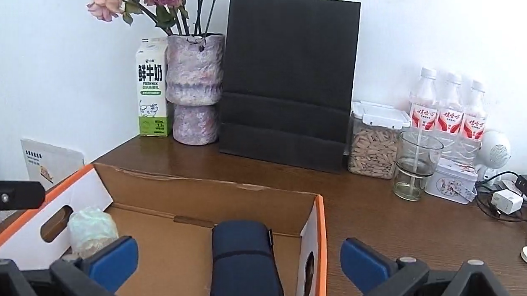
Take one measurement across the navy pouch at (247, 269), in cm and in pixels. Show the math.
True span ≈ 6.9 cm
Edge pixels: (212, 269), (277, 269)
Span in the image = 277 - 212 = 65 px
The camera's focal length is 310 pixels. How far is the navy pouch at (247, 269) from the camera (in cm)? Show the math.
Distance = focal length × true span / span in the image = 310 × 6.9 / 65 = 32.9 cm
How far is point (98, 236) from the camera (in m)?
0.32
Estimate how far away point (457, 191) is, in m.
0.49
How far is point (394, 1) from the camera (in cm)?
52.2
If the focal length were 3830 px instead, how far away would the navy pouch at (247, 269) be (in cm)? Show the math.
Distance = focal length × true span / span in the image = 3830 × 6.9 / 65 = 406.6 cm
